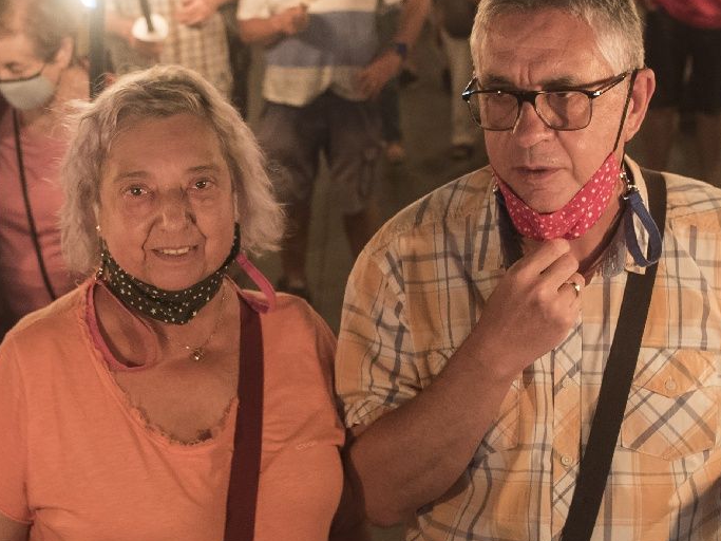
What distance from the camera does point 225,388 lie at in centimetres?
220

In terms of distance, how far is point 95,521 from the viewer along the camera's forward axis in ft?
6.88

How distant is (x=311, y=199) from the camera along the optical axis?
7.01 metres

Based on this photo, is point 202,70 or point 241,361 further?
point 202,70

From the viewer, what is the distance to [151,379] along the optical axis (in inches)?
85.9

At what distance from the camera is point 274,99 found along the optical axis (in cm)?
579

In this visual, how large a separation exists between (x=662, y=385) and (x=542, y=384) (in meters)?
0.21

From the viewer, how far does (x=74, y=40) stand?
4051 mm

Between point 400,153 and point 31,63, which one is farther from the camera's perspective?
point 400,153

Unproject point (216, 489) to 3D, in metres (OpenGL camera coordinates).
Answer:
(-0.25, -0.39, -2.11)

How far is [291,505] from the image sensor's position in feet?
7.06

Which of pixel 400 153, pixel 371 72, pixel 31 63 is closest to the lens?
pixel 31 63

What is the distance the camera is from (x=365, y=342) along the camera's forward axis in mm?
2195

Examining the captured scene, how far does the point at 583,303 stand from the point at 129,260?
822 millimetres

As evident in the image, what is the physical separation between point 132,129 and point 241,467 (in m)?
0.65

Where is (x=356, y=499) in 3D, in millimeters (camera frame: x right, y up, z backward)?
(-8, -432, -2270)

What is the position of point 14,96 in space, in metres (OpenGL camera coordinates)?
(-1.12, 0.56, -3.84)

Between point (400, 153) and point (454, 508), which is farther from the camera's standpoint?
point (400, 153)

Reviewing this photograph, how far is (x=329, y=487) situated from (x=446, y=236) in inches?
19.9

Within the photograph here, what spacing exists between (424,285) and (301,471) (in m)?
0.40

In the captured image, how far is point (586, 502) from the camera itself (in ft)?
6.88

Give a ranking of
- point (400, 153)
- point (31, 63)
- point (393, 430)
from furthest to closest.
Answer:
point (400, 153) > point (31, 63) > point (393, 430)

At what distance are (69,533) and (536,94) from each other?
1108 millimetres
